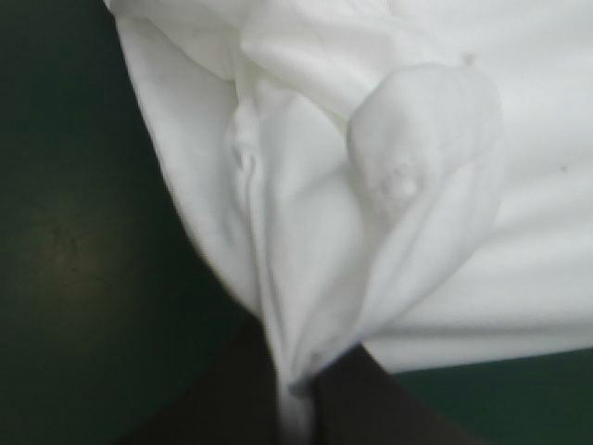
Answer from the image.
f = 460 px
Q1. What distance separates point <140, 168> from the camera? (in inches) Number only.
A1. 7.9

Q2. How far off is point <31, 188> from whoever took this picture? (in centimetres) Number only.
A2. 20.1

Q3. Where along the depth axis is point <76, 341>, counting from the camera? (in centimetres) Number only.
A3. 20.3

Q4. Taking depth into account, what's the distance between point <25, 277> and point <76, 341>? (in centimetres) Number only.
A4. 3.5

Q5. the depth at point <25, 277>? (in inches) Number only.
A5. 7.9

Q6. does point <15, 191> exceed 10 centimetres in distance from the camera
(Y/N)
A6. Y

